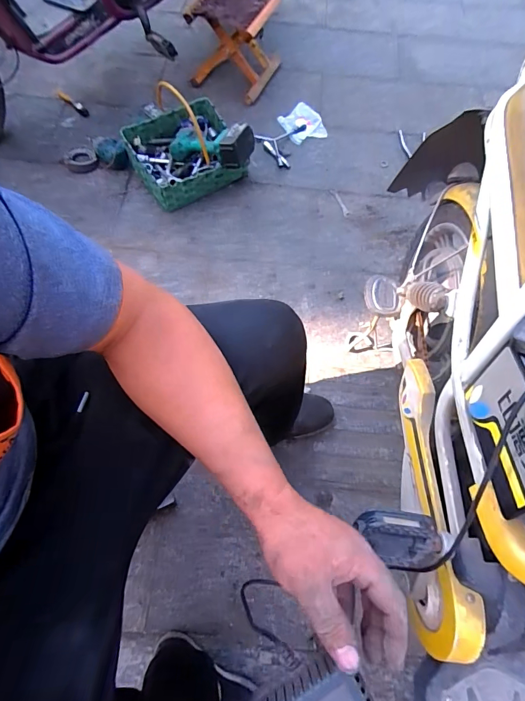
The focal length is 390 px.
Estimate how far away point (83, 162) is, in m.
1.213
